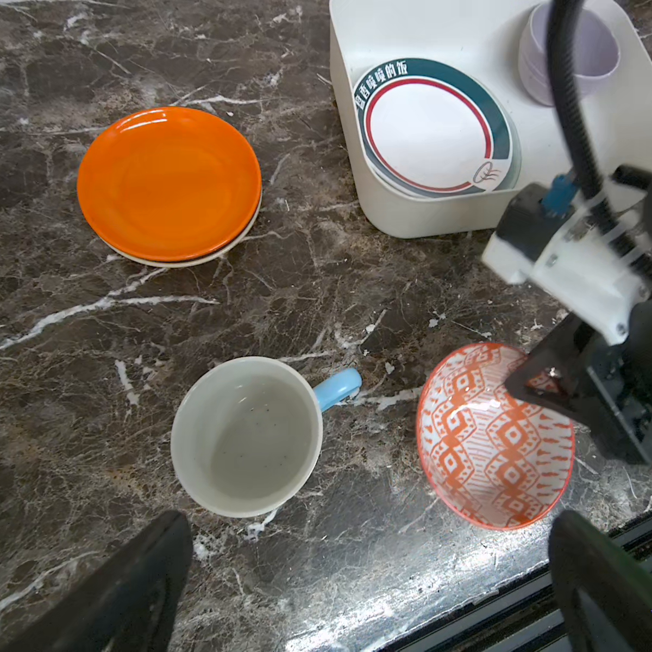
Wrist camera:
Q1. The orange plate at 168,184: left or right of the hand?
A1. left

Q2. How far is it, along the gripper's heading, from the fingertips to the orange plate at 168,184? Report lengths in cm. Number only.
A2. 30.0

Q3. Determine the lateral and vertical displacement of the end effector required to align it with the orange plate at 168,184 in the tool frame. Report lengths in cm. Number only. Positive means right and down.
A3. (-18.1, -4.5)

